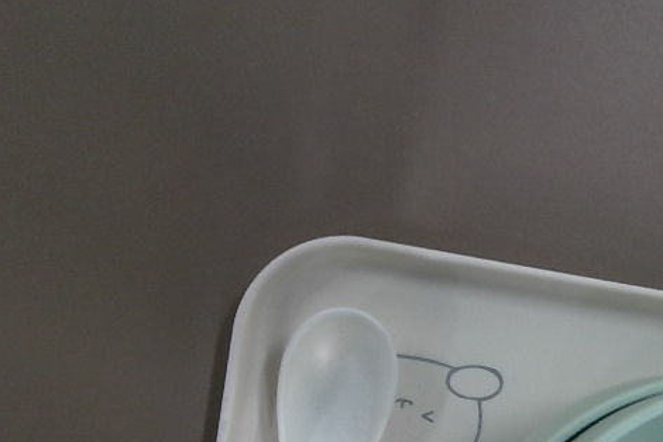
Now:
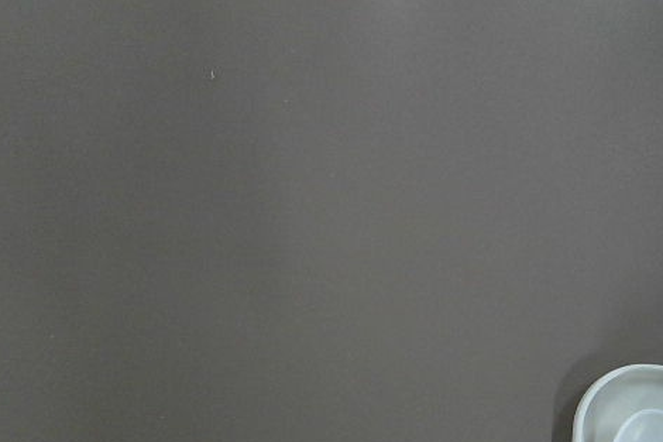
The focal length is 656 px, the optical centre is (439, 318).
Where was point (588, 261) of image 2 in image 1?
[302, 60]
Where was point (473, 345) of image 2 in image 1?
[89, 176]
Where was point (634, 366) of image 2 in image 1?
[344, 238]
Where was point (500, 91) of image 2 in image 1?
out of view
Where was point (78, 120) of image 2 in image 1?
out of view
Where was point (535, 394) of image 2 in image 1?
[191, 268]
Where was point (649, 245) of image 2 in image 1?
[411, 44]
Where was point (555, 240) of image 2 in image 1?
[245, 17]
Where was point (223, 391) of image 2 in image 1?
out of view
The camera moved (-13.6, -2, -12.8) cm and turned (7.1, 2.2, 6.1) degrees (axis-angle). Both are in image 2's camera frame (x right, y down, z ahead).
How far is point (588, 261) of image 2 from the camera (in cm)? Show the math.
In image 1: (302, 60)
Lens distortion: small
Without the rotation = (302, 60) rotated by (-7.1, -2.2, -6.1) degrees = (260, 164)
Disparity in x = 260 - 588 = -328 px
Pixels from centre = 260 - 439 = -179 px
Depth = (focal length × move right - pixels from centre × move ahead) / disparity = (656 × (-13.6) - (-179) × (-12.8)) / (-328) = (-8921.6 - 2291.2) / (-328) = -11212.8 / (-328) = 34.2 cm
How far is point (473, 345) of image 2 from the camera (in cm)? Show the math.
In image 1: (89, 176)
Lens distortion: small
Without the rotation = (89, 176) rotated by (-7.1, -2.2, -6.1) degrees = (53, 296)
Disparity in x = 53 - 473 = -420 px
Pixels from centre = 53 - 439 = -386 px
Depth = (focal length × move right - pixels from centre × move ahead) / disparity = (656 × (-13.6) - (-386) × (-12.8)) / (-420) = (-8921.6 - 4940.8) / (-420) = -13862.4 / (-420) = 33.0 cm
